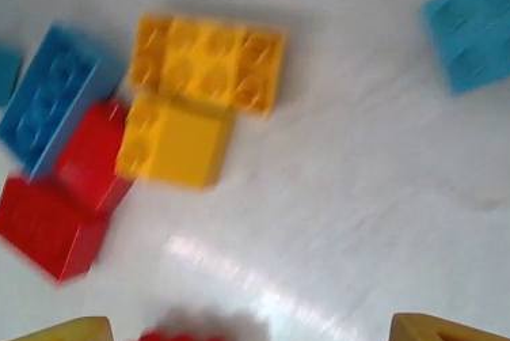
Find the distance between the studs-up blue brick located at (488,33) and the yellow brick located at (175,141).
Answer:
Roughly 11.5 cm
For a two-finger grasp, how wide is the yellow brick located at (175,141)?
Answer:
Roughly 4.1 cm
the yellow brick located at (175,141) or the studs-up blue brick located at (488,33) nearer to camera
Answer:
The studs-up blue brick
